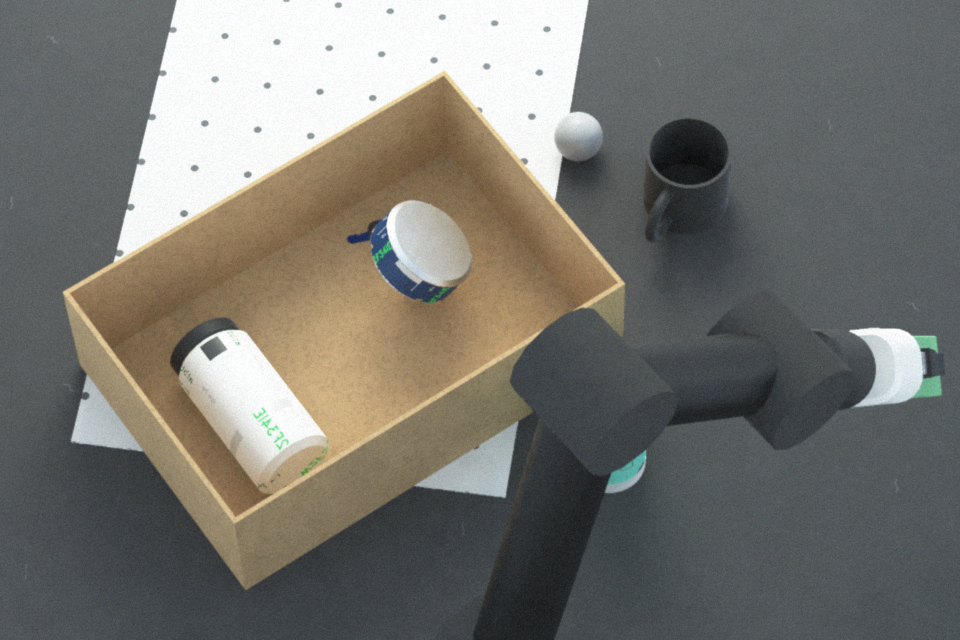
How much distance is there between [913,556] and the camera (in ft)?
9.151

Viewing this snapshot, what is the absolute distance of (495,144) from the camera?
2869 mm

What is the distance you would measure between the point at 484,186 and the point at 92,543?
0.465 m

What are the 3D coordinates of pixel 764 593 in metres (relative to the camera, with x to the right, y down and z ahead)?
(0.232, 0.223, 2.774)

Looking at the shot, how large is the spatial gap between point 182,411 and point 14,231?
0.239 meters

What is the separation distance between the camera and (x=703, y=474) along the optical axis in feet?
9.286

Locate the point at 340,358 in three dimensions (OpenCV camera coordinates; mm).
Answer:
(-118, 33, 2888)

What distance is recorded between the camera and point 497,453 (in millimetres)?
2843

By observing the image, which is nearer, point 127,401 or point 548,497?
point 548,497

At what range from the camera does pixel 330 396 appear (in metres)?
2.869

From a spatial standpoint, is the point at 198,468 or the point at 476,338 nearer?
the point at 198,468

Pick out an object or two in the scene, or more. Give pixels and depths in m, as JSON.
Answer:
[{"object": "can", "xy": [420, 252], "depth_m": 2.831}]

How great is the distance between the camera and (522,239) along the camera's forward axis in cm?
294.0

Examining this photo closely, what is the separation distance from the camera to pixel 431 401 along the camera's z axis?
107.54 inches

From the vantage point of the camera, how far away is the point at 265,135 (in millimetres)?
3007

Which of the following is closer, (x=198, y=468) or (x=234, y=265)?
(x=198, y=468)

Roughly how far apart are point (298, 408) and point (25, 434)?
242 millimetres

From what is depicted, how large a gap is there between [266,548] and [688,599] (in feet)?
1.134
